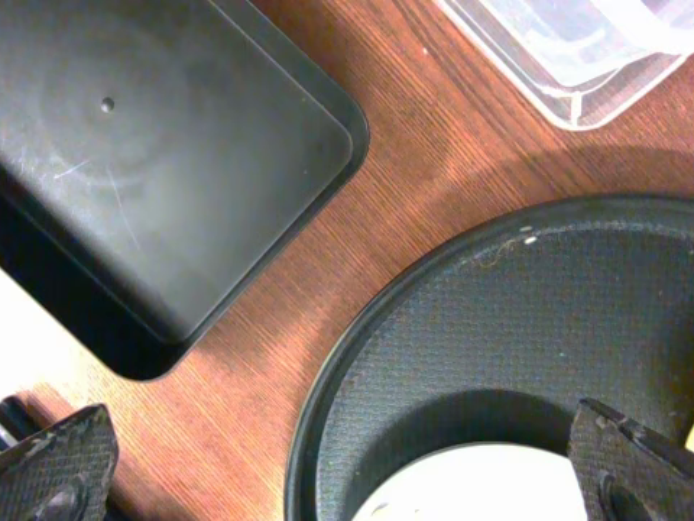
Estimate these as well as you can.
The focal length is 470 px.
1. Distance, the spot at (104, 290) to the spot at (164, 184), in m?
0.074 m
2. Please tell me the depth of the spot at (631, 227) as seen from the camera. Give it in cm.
25.6 cm
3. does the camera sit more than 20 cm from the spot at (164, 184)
Yep
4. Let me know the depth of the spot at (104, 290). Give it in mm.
282 mm
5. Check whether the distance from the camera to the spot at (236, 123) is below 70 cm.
Yep
